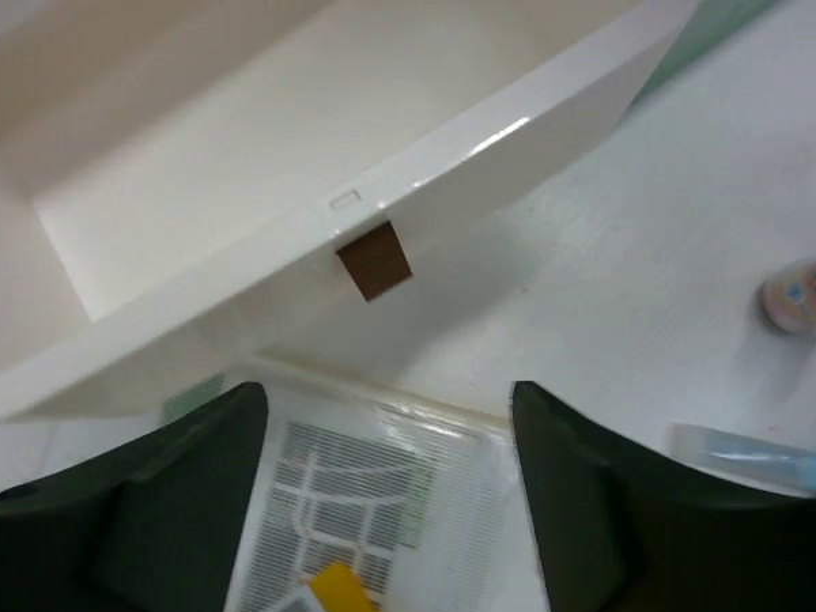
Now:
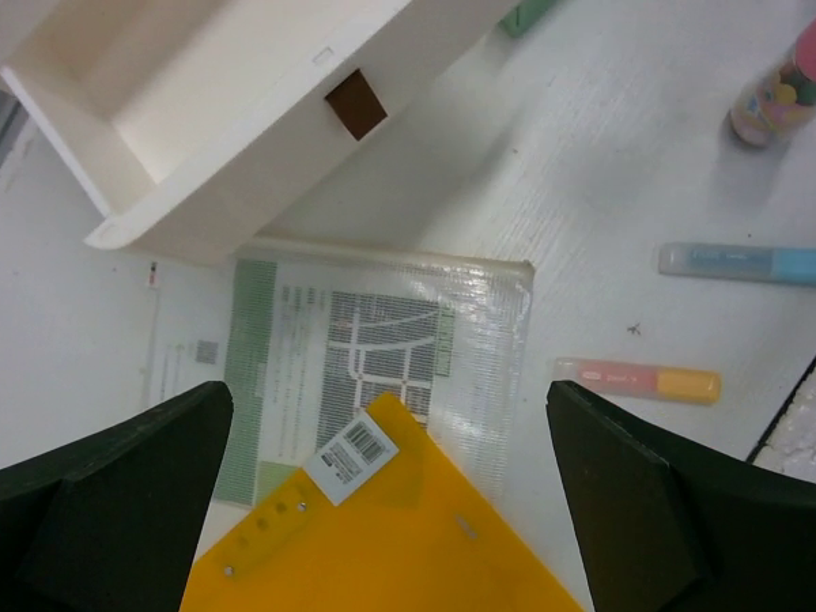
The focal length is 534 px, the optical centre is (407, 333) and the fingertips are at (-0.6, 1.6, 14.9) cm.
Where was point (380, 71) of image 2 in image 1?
[411, 220]
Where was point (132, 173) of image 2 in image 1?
[45, 284]
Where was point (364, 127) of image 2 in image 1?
[378, 287]
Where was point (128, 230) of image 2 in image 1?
[6, 399]
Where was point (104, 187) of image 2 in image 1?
out of view
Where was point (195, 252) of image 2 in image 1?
[115, 407]
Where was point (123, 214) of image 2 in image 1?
[2, 371]
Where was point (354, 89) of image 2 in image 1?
[377, 244]
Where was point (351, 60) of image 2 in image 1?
[382, 213]
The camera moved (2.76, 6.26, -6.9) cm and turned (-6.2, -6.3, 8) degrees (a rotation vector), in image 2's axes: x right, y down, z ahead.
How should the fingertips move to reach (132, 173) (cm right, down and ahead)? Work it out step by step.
Match in image 1: (45, 284)
Lens distortion: small
Without the rotation = (45, 284) rotated by (6.2, 6.3, -8) degrees = (115, 275)
Parallax in y = 275 - 173 = 102 px
Pixels from centre = 275 - 333 = -58 px
Depth = (focal length * move down - pixels from centre * move ahead) / parallax = (534 * 6.26 - (-58) * (-6.9)) / 102 = (3342.84 - 400.2) / 102 = 2942.64 / 102 = 28.8 cm
Right of the camera: about -15.0 cm
Down from the camera: about -8.8 cm
From the fingertips = (right, down, depth) - fingertips = (-15.0, -8.8, 28.8) - (-0.6, 1.6, 14.9) = (-14.4, -10.4, 13.9) cm
Between the fingers? no
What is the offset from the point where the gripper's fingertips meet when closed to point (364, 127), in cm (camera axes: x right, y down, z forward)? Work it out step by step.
Match in image 1: (378, 287)
Lens distortion: small
Without the rotation = (378, 287) rotated by (6.2, 6.3, -8) degrees = (426, 229)
Parallax in y = 229 - 127 = 102 px
Pixels from centre = 229 - 333 = -104 px
Depth = (focal length * move down - pixels from centre * move ahead) / parallax = (534 * 6.26 - (-104) * (-6.9)) / 102 = (3342.84 - 717.6) / 102 = 2625.24 / 102 = 25.7 cm
Right of the camera = (x - centre x) * depth / focal length = (364 - 407) * 25.7 / 534 = -2.1 cm
Down from the camera = (y - centre y) * depth / focal length = (127 - 333) * 25.7 / 534 = -9.9 cm
From the fingertips = (right, down, depth) - fingertips = (-2.1, -9.9, 25.7) - (-0.6, 1.6, 14.9) = (-1.5, -11.5, 10.8) cm
Between the fingers? no
